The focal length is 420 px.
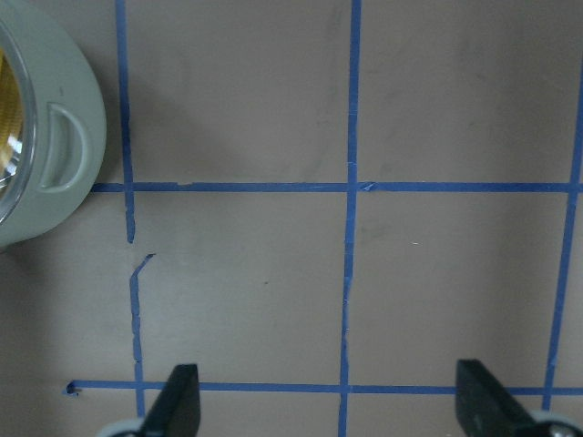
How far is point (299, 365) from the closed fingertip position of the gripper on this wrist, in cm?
35.4

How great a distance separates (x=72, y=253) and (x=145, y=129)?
16.6 cm

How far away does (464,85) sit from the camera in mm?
434

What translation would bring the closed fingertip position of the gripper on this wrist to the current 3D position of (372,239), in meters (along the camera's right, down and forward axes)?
(0.075, -0.036, 0.305)

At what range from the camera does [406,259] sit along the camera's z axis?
46.7cm

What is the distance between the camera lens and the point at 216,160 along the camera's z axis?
0.46 m

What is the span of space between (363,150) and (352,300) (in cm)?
16.8

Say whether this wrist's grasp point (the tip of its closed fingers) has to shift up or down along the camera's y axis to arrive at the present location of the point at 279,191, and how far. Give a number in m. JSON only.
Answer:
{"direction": "up", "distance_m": 0.089}

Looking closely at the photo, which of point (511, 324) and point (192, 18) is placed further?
point (511, 324)

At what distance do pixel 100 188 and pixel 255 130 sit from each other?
7.19 inches

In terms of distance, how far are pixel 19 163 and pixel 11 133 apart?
0.10 metres

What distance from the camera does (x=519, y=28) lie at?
0.42m

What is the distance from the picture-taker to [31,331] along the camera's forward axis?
499 mm

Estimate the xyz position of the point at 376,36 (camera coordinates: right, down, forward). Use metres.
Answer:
(0.085, -0.186, 0.429)

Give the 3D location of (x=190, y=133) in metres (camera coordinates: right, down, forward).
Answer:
(-0.109, -0.093, 0.452)

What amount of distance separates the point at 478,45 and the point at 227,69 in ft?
0.84

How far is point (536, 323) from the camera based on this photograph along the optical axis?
47.6 centimetres

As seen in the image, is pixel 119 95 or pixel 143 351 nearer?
pixel 119 95

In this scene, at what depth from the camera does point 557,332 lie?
0.48m

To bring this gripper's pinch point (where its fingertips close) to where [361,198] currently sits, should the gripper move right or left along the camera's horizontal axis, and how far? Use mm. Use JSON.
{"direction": "right", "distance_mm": 62}

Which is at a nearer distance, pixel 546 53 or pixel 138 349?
pixel 546 53

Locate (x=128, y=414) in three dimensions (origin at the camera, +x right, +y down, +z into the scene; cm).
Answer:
(-20.0, 23.8, 51.4)

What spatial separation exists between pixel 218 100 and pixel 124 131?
0.11 metres

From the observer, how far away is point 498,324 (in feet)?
1.56

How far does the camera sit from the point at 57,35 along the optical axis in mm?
381
